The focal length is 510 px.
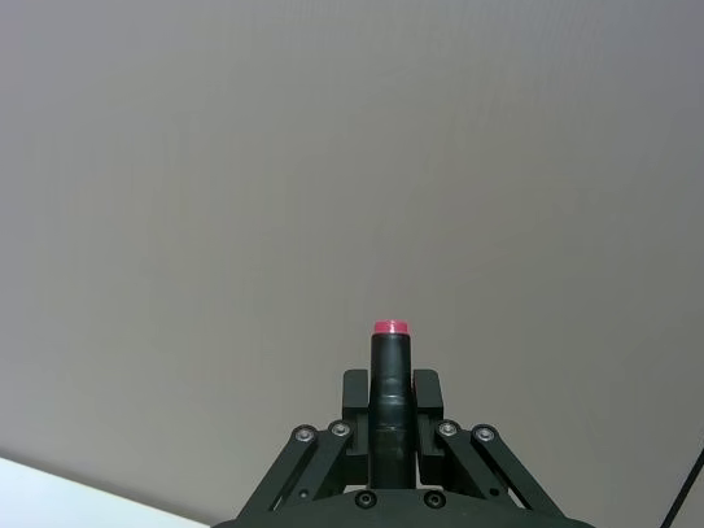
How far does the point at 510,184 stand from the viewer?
23.5cm

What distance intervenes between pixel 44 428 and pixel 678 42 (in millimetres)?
420

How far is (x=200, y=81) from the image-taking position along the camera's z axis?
249mm

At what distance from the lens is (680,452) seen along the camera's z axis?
25.9 centimetres

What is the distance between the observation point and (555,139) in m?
0.225

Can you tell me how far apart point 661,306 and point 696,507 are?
0.398ft

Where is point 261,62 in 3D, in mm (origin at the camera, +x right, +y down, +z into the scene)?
(-42, -94, 241)

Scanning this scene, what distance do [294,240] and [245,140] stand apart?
55 mm

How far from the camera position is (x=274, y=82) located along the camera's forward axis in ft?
0.794

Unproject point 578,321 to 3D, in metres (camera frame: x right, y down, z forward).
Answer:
(0.112, 0.028, 0.248)

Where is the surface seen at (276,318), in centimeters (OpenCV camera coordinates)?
(-4.1, 3.0, 28.1)

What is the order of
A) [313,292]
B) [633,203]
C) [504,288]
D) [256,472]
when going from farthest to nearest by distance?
[256,472] → [313,292] → [504,288] → [633,203]

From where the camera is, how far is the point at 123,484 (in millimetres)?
345

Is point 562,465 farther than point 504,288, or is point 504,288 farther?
point 562,465

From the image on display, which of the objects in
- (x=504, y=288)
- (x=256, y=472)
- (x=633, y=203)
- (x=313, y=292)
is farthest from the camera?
(x=256, y=472)

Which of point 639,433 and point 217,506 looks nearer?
point 639,433

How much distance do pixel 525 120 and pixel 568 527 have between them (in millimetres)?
170

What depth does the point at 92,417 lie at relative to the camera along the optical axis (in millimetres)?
331

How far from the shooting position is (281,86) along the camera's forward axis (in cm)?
24.2

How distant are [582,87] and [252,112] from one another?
5.90 inches

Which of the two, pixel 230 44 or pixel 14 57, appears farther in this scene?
pixel 14 57

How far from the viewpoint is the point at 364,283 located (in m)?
0.264

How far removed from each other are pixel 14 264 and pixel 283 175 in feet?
0.592
